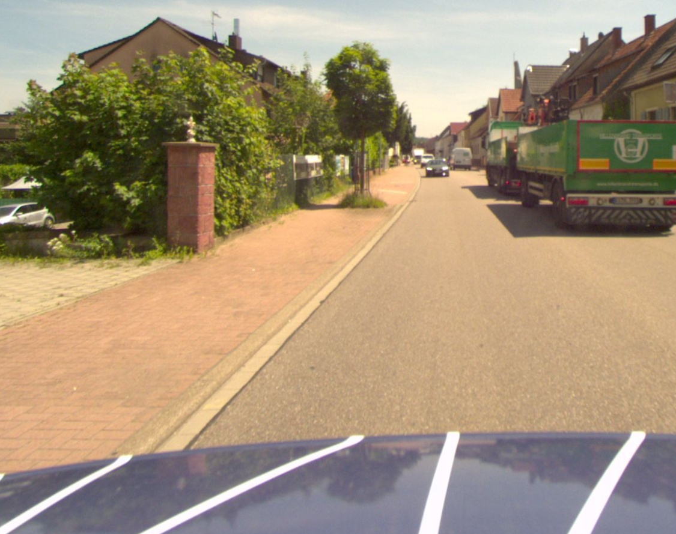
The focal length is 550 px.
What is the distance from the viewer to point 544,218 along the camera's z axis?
44.3ft

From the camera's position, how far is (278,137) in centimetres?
1975

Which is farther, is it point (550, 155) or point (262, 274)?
point (550, 155)

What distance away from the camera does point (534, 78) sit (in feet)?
140

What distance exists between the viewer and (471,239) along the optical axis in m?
10.8

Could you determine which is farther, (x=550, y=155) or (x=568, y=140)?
(x=550, y=155)

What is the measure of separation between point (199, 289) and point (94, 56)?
117 feet

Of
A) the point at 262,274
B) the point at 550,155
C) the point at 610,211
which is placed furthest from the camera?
the point at 550,155

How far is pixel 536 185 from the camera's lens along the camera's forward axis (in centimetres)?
1370

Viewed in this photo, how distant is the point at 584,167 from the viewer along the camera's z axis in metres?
8.78

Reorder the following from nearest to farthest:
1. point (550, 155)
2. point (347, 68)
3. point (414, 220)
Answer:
point (550, 155)
point (414, 220)
point (347, 68)

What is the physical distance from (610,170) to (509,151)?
9954 millimetres

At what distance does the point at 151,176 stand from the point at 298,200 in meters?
6.19

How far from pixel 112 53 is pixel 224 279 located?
32966 mm

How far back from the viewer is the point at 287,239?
11634 mm

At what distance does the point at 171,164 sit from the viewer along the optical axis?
29.7ft

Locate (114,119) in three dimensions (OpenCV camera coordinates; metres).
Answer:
(-3.50, -2.44, 9.48)

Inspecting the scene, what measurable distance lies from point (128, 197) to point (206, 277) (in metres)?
2.02

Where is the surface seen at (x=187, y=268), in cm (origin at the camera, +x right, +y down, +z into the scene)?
(-209, -5, 881)

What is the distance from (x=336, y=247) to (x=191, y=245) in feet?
8.50

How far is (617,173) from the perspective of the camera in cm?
871

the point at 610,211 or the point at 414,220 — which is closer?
the point at 610,211

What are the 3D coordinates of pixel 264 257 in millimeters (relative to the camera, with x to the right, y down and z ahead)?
(-1130, -214, 9725)
